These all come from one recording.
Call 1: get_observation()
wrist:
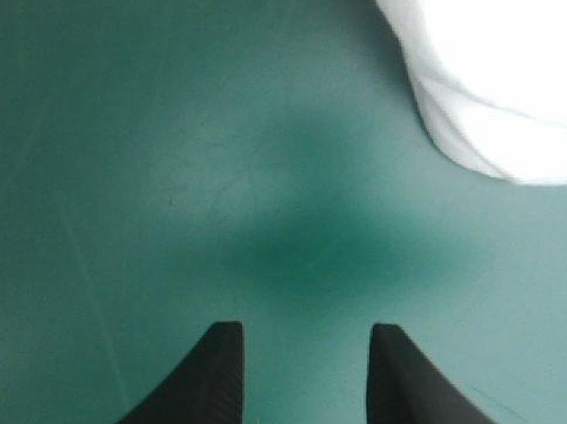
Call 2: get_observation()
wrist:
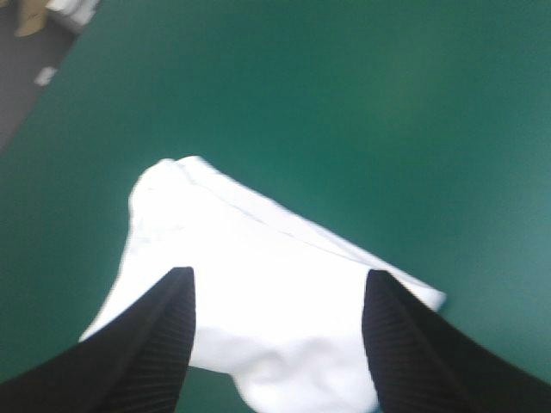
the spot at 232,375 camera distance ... 31.9 cm
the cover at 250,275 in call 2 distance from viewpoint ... 32.8 cm
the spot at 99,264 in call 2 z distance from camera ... 44.6 cm
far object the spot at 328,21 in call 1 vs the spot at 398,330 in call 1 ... the spot at 328,21 in call 1
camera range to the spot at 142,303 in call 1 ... 18.5 cm
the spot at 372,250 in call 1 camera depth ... 17.8 cm
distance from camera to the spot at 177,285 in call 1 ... 18.4 cm
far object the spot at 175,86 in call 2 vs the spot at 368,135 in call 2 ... the spot at 175,86 in call 2
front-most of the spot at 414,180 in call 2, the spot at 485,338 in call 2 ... the spot at 485,338 in call 2
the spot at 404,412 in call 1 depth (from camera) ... 8.8 cm
